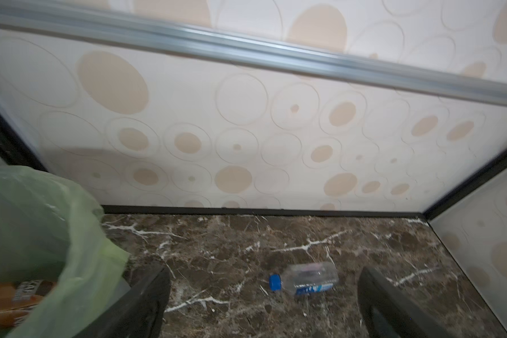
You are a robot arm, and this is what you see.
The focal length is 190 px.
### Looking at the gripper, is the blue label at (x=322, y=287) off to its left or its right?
Should be right.

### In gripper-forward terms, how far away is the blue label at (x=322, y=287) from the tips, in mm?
That'd be 216 mm.

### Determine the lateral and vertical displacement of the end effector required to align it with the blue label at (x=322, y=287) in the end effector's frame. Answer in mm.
Move the gripper 142 mm right and 335 mm down.

